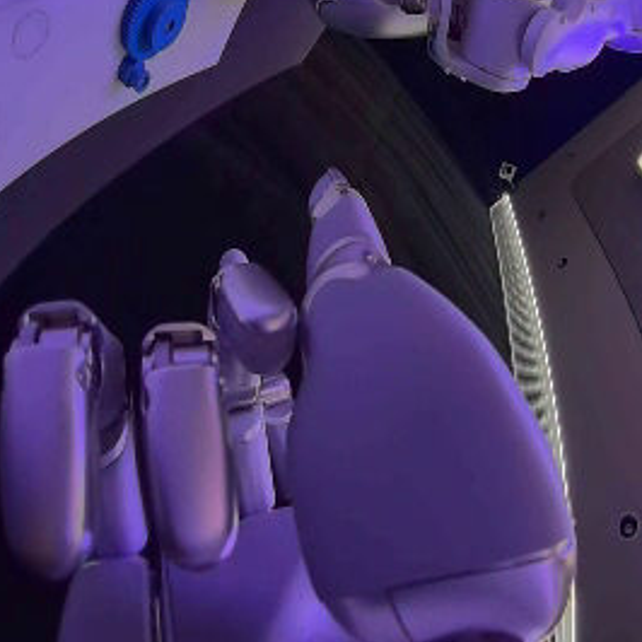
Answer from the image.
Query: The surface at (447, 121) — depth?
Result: Looks like 251.8 centimetres.
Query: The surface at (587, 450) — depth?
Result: Looks like 125.2 centimetres.
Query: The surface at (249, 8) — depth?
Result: Looks like 31.9 centimetres.
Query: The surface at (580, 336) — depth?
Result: Looks like 155.0 centimetres.
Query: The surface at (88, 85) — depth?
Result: Looks like 17.6 centimetres.
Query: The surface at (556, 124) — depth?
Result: Looks like 226.2 centimetres.
